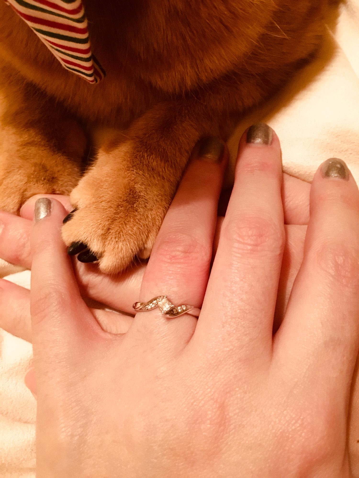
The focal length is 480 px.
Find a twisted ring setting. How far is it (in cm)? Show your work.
Location: (165, 307)
Edge pixels: (134, 303), (199, 311)
Apparent span = √((199 − 134)² + (311 − 303)²) = 65 px
True span ≈ 1.9 cm
Distance from the camera = focal length × true span ÷ apparent span = 480 × 1.9 ÷ 65 = 14.0 cm
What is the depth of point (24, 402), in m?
0.17
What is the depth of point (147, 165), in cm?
16.1
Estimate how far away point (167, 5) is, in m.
0.13
